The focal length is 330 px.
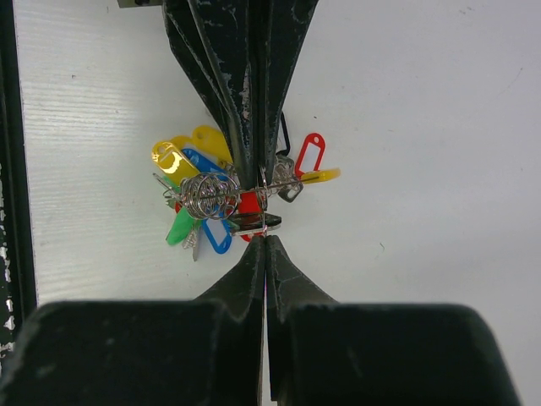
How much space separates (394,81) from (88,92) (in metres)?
0.291

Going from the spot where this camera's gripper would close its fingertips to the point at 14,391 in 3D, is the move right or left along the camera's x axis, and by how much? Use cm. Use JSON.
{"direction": "left", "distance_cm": 2.1}

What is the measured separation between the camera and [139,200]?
255 millimetres

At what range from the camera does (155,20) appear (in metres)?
0.260

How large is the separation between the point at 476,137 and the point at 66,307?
0.461 metres

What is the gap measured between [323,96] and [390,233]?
0.157m

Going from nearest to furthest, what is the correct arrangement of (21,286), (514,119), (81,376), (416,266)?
(81,376)
(21,286)
(416,266)
(514,119)

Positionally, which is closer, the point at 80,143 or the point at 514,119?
the point at 80,143

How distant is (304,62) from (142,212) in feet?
0.654

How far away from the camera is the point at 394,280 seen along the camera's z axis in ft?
1.145

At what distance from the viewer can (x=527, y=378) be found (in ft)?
1.416

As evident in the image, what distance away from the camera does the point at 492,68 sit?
406 millimetres

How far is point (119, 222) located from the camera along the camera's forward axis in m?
0.250

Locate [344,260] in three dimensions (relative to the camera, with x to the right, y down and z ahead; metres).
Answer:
(0.073, 0.055, 0.326)

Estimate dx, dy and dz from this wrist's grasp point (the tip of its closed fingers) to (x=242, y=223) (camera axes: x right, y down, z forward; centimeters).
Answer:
(-1.2, -0.8, 0.8)

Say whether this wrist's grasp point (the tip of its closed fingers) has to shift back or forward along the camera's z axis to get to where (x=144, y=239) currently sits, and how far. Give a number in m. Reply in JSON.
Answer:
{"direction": "forward", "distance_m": 0.108}

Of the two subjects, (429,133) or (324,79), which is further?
(429,133)

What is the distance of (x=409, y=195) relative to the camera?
357 millimetres

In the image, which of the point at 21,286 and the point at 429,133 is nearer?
the point at 21,286

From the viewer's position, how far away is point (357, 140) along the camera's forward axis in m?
0.331

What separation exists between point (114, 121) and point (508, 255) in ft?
1.550

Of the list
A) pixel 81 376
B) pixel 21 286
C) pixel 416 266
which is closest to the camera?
pixel 81 376

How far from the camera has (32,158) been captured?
0.230 m

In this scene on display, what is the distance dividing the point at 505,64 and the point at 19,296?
0.565 metres

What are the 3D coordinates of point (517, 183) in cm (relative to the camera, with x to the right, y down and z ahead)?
(32.1, -2.7, 42.4)

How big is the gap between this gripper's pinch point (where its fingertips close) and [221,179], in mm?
46

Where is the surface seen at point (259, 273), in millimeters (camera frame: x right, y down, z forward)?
(-3, 20, 97)
